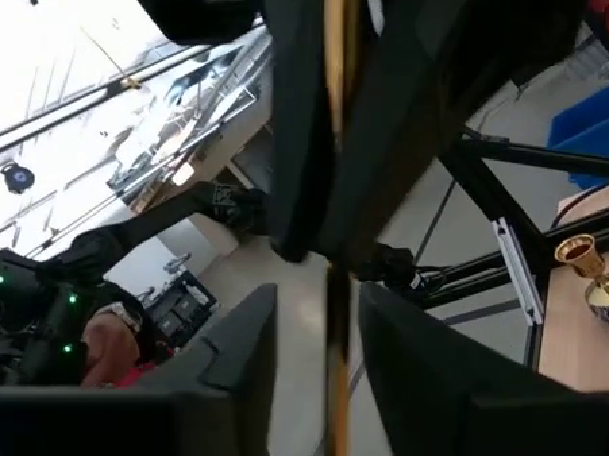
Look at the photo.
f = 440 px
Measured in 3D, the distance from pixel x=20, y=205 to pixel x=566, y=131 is 4.84 m.
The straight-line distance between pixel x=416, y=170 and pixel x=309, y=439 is 2.58 m.
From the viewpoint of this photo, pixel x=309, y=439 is 2.38 m away.
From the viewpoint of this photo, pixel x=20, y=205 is 4.40 m away.
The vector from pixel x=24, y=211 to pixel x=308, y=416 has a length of 3.77 m.
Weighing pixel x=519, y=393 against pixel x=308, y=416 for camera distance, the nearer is pixel x=519, y=393.
